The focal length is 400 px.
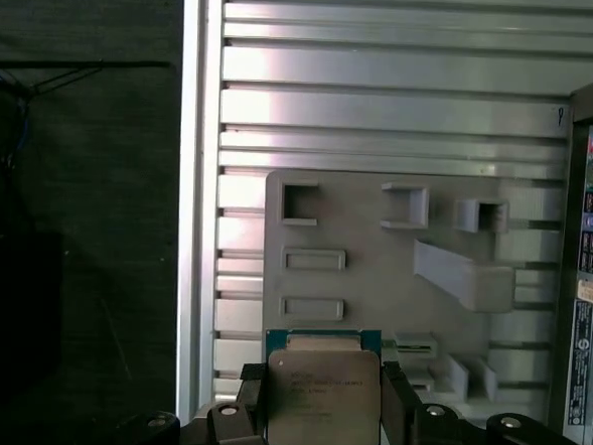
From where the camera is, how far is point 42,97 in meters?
1.22

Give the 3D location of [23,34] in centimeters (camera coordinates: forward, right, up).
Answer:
(121.4, -83.4, 57.4)

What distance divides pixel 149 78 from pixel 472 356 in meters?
1.17

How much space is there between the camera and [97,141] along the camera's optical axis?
48.21 inches

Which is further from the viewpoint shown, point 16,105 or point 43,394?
point 43,394

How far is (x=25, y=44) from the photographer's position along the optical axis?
1.22 metres

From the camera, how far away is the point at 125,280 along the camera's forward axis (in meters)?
1.24

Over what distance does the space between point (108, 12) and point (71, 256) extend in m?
0.75

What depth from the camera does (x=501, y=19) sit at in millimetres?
368

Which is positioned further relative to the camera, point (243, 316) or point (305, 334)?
point (243, 316)

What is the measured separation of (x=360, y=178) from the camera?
1.221ft

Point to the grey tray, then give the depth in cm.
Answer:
[360,229], 37.5 cm

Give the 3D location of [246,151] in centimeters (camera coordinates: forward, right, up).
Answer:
(37.9, -4.8, 6.7)

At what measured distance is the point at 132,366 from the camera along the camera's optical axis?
4.112 feet

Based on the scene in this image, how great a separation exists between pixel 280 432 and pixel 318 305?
0.727 ft

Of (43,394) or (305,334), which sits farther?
(43,394)

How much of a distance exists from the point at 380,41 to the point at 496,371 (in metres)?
0.34

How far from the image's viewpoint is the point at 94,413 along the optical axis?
126.7cm
